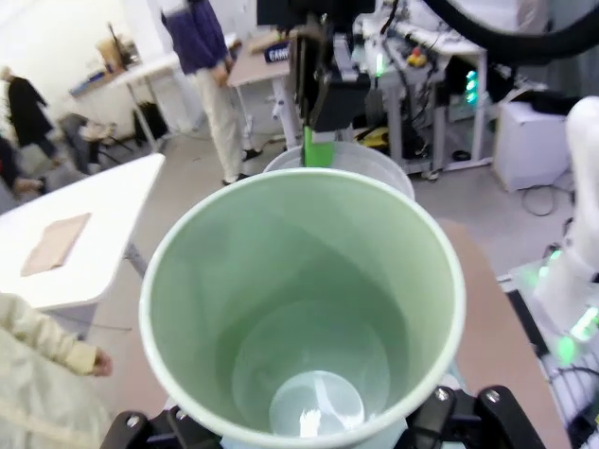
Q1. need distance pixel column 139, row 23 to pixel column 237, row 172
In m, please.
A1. Roughly 1.88 meters.

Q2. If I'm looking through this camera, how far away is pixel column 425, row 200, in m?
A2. Roughly 1.98 meters.

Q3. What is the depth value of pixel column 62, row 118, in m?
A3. Roughly 2.68 meters.

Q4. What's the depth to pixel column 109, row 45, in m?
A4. Roughly 2.85 meters.

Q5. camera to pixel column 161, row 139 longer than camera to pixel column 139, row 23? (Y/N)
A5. Y.

